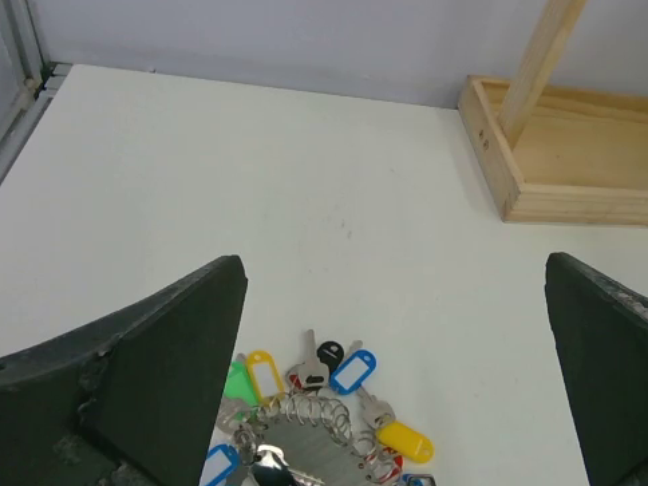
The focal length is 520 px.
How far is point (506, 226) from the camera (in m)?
0.604
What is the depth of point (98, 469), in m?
0.076
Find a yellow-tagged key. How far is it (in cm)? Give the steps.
Position in the image: (409, 442)
Edges: (382, 428), (432, 455)
Apparent size = sqrt((432 - 382)^2 + (455 - 428)^2) = 57 px
Real size ≈ 4.3 cm
Depth = focal length * real size / apparent size = 520 * 4.3 / 57 = 39.2 cm
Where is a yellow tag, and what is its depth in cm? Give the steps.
Position in the image: (263, 371)
Edges: (253, 351), (273, 395)
Apparent size = sqrt((273 - 253)^2 + (395 - 351)^2) = 48 px
Real size ≈ 3.9 cm
Depth = focal length * real size / apparent size = 520 * 3.9 / 48 = 42.2 cm
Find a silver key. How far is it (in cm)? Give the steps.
Position in the image: (379, 413)
Edges: (360, 386), (385, 424)
Apparent size = sqrt((385 - 360)^2 + (424 - 386)^2) = 45 px
Real size ≈ 3.6 cm
Depth = focal length * real size / apparent size = 520 * 3.6 / 45 = 41.6 cm
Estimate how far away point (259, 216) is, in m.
0.531
